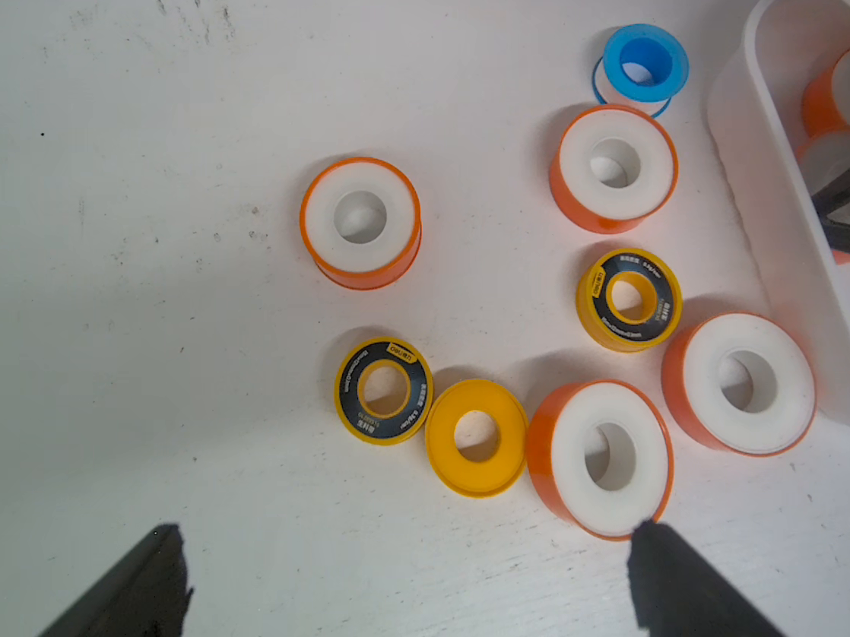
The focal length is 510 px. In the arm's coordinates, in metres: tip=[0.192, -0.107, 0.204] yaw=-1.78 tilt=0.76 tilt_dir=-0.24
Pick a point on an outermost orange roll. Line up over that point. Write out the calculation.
Outermost orange roll: at (618, 462)
Spot straight below the gripper: (416, 468)
Gap right in the picture ≈ 0.107 m
Gap up in the picture ≈ 0.003 m
Picture right, in the arm's axes = (cos(yaw), sin(yaw)) = (cos(-1.78), sin(-1.78)) = (-0.208, -0.978)
Picture up, in the arm's axes = (-sin(yaw), cos(yaw)) = (0.978, -0.208)
Move = gap right · picture right + gap up · picture up = 0.107 · (-0.208, -0.978) + 0.003 · (0.978, -0.208) = (-0.019, -0.105) m
Goal = tip + move = (0.192, -0.107) + (-0.019, -0.105) = (0.173, -0.212) m
Distance to move = √((-0.019)² + (-0.105)²) = 0.107 m
Lined up already (within 0.02 m)? 0.107 ≥ 0.02, so no
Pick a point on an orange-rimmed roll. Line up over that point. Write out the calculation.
Orange-rimmed roll: at (359, 202)
Spot straight below the gripper: (416, 468)
Gap right in the picture ≈ -0.035 m
Gap up in the picture ≈ 0.141 m
Picture right, in the arm's axes = (cos(yaw), sin(yaw)) = (cos(-1.78), sin(-1.78)) = (-0.208, -0.978)
Picture up, in the arm's axes = (-sin(yaw), cos(yaw)) = (0.978, -0.208)
Move = gap right · picture right + gap up · picture up = -0.035 · (-0.208, -0.978) + 0.141 · (0.978, -0.208) = (0.145, 0.005) m
Goal = tip + move = (0.192, -0.107) + (0.145, 0.005) = (0.337, -0.102) m
Distance to move = √(0.145² + 0.005²) = 0.145 m
Lined up already (within 0.02 m)? 0.145 ≥ 0.02, so no
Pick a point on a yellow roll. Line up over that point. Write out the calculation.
Yellow roll: at (628, 332)
Spot straight below the gripper: (416, 468)
Gap right in the picture ≈ 0.117 m
Gap up in the picture ≈ 0.068 m
Picture right, in the arm's axes = (cos(yaw), sin(yaw)) = (cos(-1.78), sin(-1.78)) = (-0.208, -0.978)
Picture up, in the arm's axes = (-sin(yaw), cos(yaw)) = (0.978, -0.208)
Move = gap right · picture right + gap up · picture up = 0.117 · (-0.208, -0.978) + 0.068 · (0.978, -0.208) = (0.042, -0.129) m
Goal = tip + move = (0.192, -0.107) + (0.042, -0.129) = (0.234, -0.236) m
Distance to move = √(0.042² + (-0.129)²) = 0.136 m
Lined up already (within 0.02 m)? 0.136 ≥ 0.02, so no
